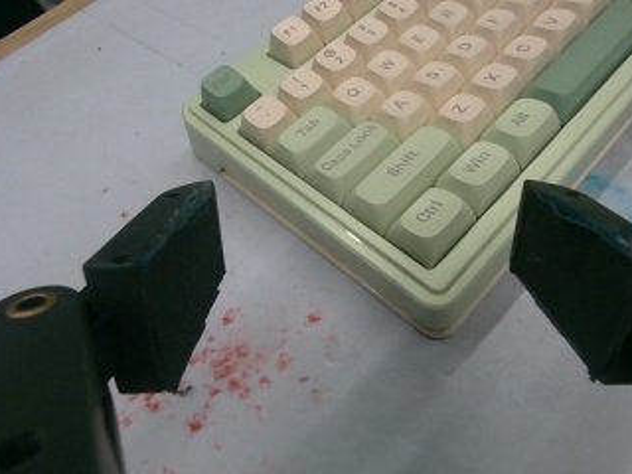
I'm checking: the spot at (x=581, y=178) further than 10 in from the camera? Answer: Nope.
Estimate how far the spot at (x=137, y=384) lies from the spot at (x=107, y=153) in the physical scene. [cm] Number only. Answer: 18.6
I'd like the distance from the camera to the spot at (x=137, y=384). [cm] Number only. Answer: 8.0
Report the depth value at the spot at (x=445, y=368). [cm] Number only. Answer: 12.7
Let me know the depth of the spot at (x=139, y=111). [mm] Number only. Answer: 249
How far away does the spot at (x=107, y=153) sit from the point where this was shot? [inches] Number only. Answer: 9.2
